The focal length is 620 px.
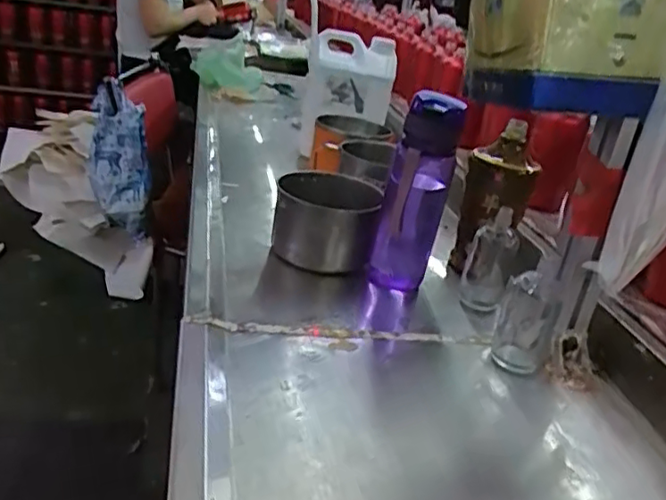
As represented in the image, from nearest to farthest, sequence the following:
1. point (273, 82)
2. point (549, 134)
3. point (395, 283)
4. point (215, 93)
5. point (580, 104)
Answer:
point (580, 104) → point (395, 283) → point (549, 134) → point (215, 93) → point (273, 82)

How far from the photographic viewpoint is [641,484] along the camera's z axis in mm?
512

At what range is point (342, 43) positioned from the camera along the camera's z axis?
3.483 ft

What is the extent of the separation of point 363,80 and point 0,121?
2.093 meters

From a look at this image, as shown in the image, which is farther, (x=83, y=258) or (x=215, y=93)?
(x=83, y=258)

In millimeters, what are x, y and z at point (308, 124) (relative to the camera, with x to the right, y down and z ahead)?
(-47, -239, 1185)

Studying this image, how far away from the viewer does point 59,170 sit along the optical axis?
5.295 feet

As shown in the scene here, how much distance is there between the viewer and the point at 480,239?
28.80 inches

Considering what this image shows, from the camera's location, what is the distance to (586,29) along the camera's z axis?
481 millimetres

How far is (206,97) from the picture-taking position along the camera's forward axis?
4.573 feet

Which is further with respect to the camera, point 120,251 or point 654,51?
point 120,251

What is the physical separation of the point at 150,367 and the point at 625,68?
155.0 centimetres

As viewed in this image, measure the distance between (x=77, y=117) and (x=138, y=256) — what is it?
1.387ft

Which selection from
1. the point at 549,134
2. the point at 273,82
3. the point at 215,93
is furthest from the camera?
the point at 273,82

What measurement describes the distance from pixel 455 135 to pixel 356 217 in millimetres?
146

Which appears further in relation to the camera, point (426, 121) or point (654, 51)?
point (426, 121)

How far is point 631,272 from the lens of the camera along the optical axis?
510 mm

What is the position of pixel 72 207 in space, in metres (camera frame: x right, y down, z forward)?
(-0.664, -0.108, 1.584)

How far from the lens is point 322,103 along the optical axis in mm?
1084

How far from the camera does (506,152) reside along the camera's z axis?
75.8cm

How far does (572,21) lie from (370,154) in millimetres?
538

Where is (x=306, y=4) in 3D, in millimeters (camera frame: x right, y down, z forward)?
(-94, -879, 2218)

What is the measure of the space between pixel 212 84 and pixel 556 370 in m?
1.143
